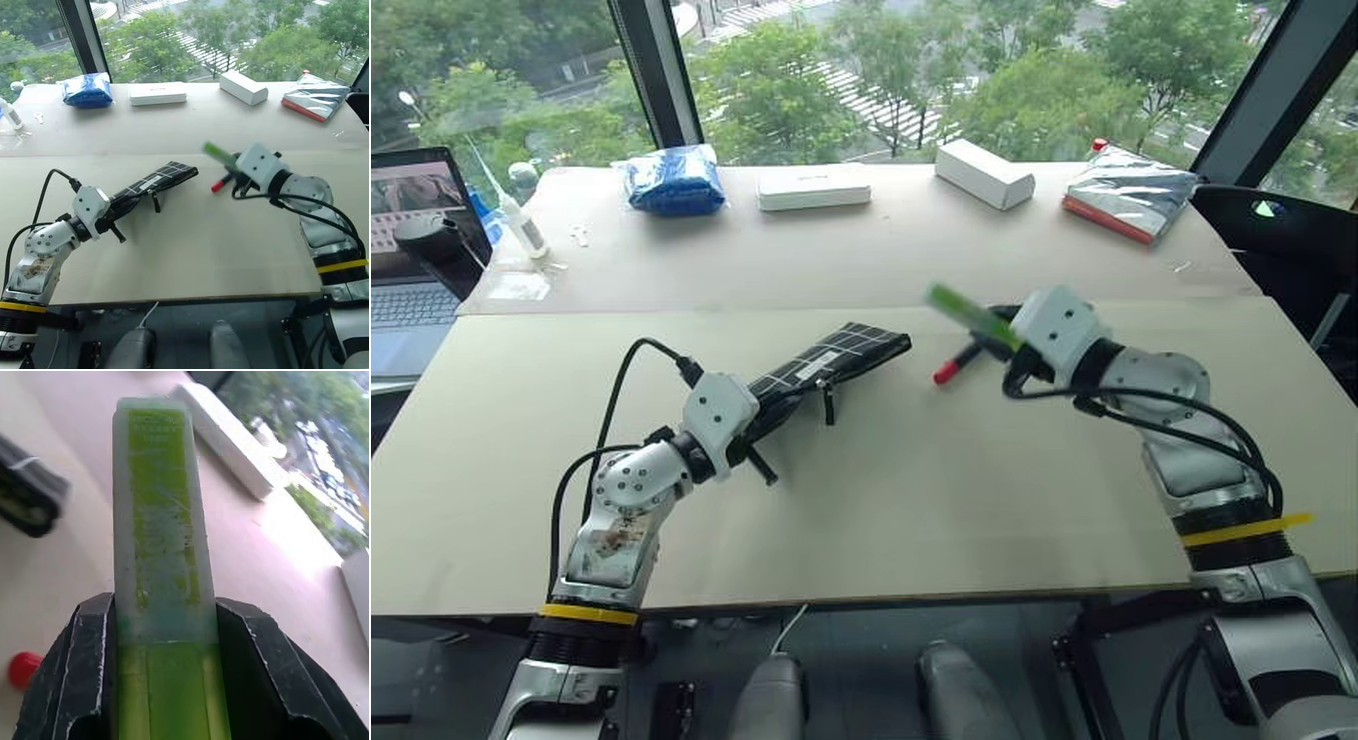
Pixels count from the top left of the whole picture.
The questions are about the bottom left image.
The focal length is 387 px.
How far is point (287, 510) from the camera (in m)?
0.521
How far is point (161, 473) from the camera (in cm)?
10.5
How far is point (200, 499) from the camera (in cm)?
10.5
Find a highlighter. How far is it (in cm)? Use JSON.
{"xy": [157, 556], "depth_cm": 9.4}
